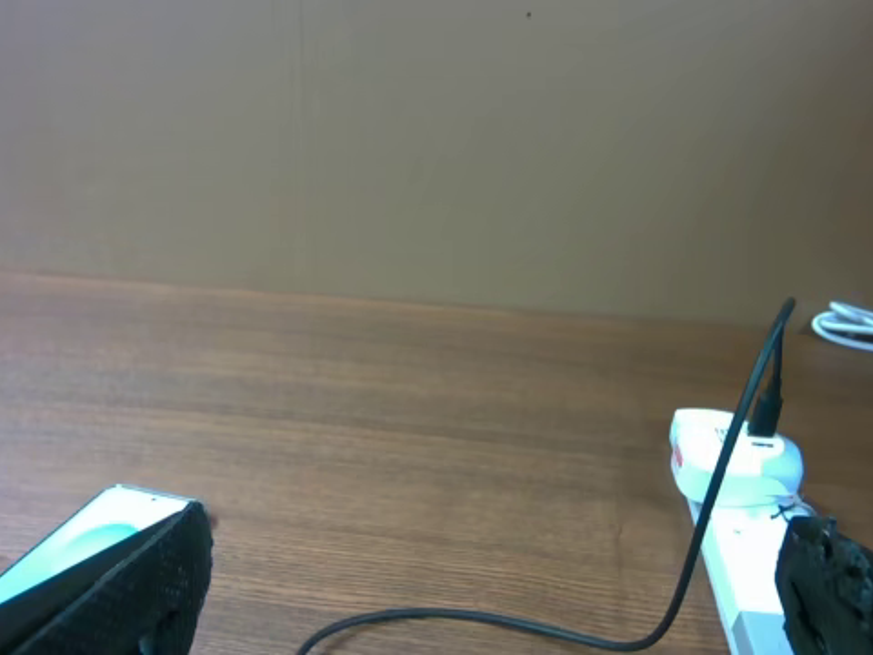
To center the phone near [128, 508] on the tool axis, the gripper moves 21.3 centimeters to the left and 16.4 centimeters down.
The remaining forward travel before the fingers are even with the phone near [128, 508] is 18.9 centimeters.
